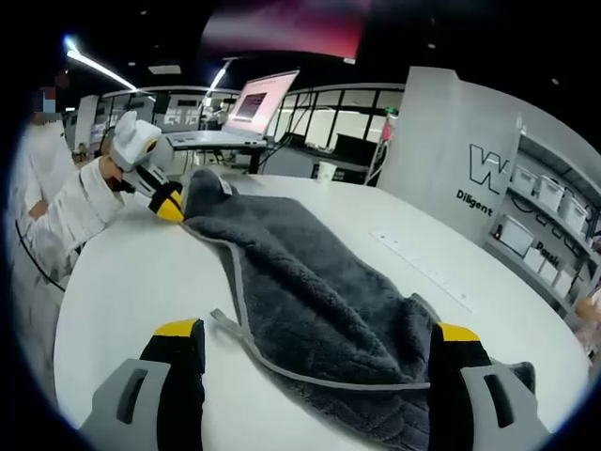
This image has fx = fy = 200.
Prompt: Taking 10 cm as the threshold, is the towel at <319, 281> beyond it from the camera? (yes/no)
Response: Yes.

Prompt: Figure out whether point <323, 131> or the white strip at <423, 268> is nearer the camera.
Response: The white strip at <423, 268>.

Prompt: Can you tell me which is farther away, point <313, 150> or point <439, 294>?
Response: Point <313, 150>.

